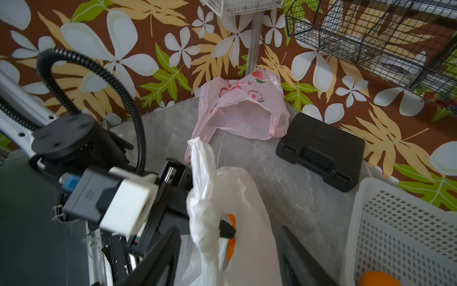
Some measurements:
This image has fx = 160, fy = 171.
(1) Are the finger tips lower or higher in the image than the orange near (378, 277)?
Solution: higher
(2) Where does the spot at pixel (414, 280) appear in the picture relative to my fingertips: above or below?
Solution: below
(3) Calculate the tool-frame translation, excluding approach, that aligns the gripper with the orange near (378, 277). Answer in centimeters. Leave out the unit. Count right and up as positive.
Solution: (29.8, -27.6)
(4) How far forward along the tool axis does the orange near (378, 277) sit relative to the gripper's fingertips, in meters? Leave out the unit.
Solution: 0.112
